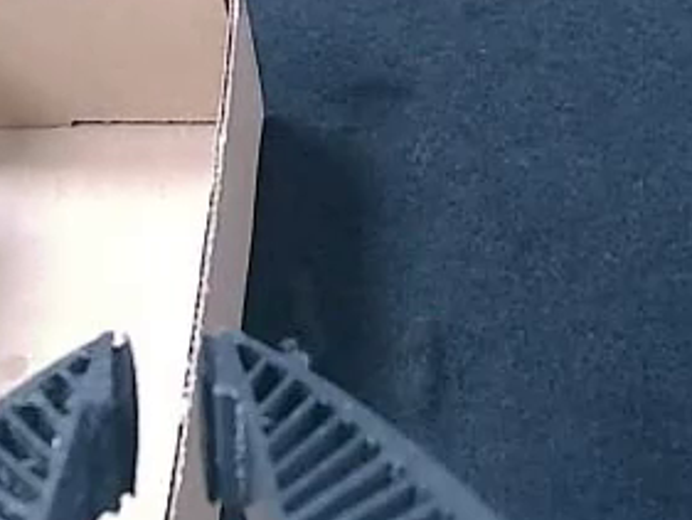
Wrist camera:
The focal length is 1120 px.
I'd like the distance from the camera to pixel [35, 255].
Close to 10 inches.
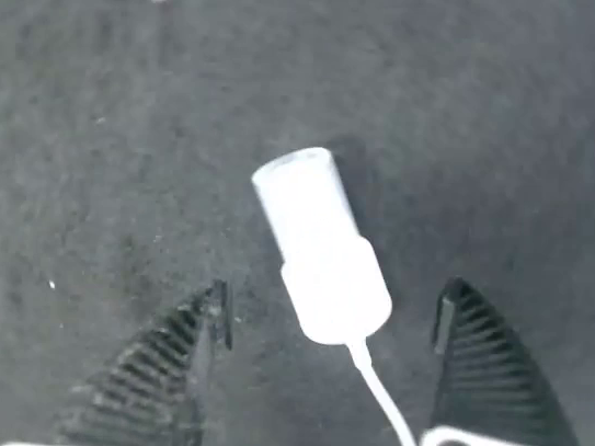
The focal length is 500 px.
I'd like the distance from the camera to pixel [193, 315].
Close to 4 inches.
